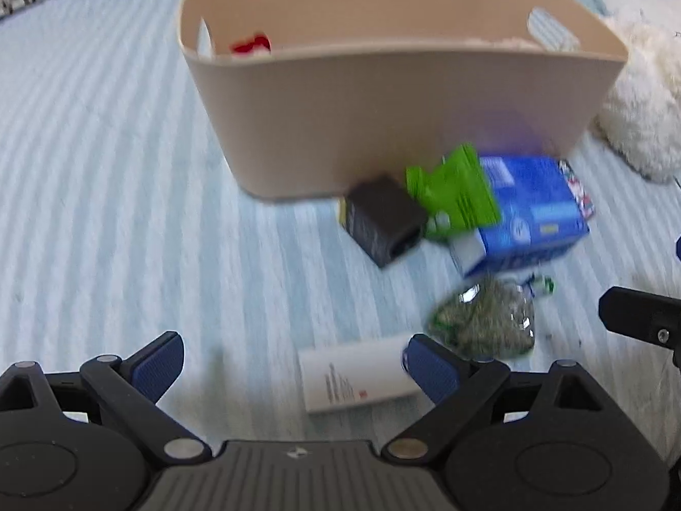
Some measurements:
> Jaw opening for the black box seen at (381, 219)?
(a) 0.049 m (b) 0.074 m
(a)
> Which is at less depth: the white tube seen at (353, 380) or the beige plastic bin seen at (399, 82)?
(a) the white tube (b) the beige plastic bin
(b)
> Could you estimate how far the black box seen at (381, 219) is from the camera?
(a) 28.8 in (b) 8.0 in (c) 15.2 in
(b)
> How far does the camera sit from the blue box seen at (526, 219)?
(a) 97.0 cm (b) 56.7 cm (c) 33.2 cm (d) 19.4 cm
(d)
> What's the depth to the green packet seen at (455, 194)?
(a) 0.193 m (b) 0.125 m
(a)
